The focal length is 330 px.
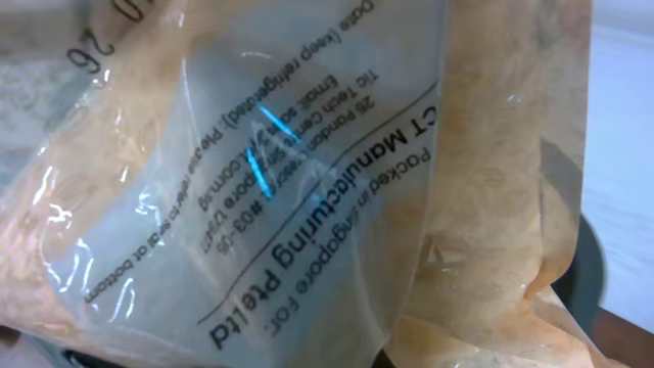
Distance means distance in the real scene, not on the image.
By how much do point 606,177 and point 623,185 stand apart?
15 mm

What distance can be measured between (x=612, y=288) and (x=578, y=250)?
0.271 meters

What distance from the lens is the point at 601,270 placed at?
227mm

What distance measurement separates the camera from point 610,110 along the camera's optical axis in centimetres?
25.9

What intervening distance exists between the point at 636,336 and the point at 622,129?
0.347 m

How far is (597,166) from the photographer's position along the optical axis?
11.83 inches

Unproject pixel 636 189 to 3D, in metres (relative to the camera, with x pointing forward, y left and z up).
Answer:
(0.296, -0.281, -0.006)

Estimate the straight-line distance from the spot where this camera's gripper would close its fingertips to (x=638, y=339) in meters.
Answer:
0.563

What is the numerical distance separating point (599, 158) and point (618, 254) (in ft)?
0.483

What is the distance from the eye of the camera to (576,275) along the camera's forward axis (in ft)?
0.747

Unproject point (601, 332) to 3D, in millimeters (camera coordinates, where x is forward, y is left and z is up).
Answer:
(443, -374, -202)

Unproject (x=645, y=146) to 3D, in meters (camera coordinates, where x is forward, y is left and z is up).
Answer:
(0.264, -0.258, 0.029)

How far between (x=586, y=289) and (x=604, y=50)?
0.167 m

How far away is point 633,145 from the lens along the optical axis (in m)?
0.270

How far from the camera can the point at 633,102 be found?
0.246m

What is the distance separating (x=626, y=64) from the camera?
230mm

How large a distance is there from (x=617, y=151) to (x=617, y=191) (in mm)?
51

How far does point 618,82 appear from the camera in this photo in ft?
0.792

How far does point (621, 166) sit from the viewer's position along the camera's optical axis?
0.942 ft
